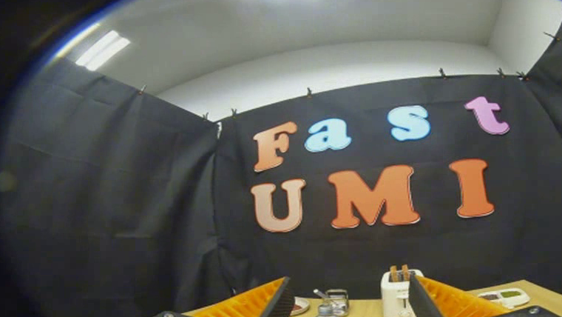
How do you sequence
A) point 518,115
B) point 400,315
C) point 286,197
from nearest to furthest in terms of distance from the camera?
point 400,315 → point 518,115 → point 286,197

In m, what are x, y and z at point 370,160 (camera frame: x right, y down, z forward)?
(0.372, 0.003, 0.967)

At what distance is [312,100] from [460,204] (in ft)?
2.984

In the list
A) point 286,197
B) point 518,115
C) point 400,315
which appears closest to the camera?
point 400,315

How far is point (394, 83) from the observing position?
1.038m

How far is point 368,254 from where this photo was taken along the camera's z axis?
0.846 m

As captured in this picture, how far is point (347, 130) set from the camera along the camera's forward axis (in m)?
1.075

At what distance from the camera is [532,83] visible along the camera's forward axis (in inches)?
23.08

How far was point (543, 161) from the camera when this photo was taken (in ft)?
1.695

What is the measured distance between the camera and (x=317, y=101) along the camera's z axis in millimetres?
1225

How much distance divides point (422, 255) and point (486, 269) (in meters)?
0.274

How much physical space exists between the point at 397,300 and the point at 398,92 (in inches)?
38.61

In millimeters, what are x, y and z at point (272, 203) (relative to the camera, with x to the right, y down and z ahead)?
(-47, 253, 1201)

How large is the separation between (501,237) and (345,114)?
0.918 m

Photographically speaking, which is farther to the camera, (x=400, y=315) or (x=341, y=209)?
(x=341, y=209)

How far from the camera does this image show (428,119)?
87.1 cm

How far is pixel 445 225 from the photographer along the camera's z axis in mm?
702

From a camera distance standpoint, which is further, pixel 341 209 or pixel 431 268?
pixel 341 209

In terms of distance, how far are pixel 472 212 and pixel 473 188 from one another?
10.8cm

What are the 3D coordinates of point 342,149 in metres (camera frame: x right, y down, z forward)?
(0.269, -0.051, 1.062)

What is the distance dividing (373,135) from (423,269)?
0.678m

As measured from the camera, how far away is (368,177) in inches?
37.29
